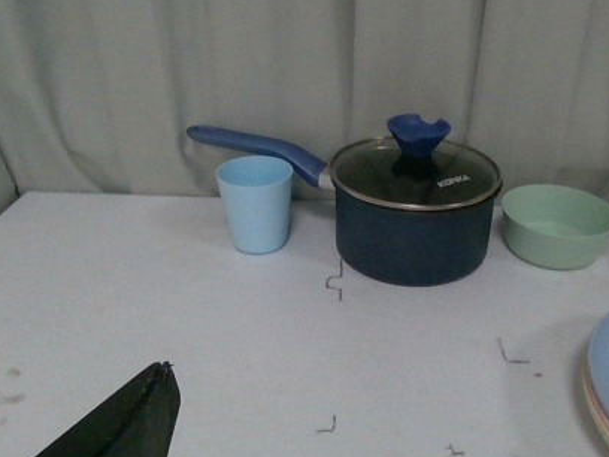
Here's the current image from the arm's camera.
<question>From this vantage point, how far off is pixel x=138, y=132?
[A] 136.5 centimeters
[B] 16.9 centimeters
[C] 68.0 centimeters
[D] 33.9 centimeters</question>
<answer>[C]</answer>
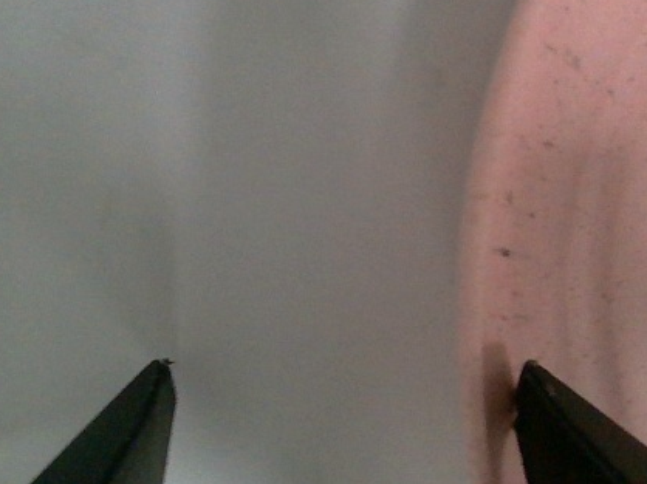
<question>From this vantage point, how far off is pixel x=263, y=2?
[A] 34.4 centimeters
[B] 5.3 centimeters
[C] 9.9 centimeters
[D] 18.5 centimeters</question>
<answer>[C]</answer>
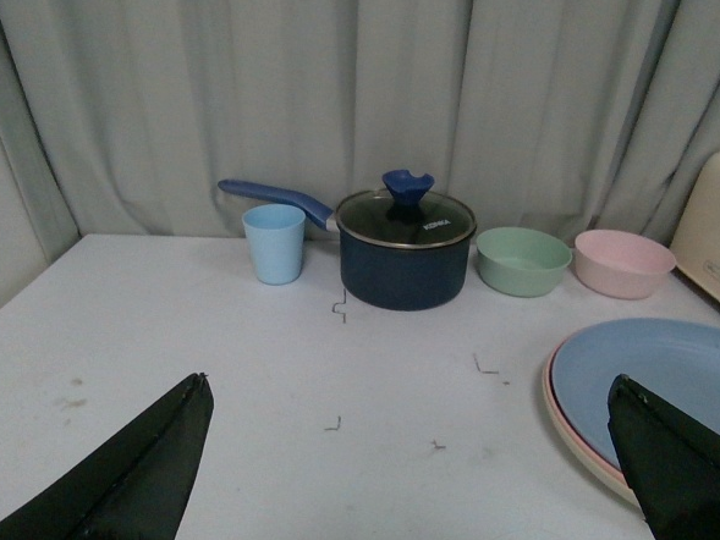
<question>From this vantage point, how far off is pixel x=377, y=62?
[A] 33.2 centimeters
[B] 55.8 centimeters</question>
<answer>[B]</answer>
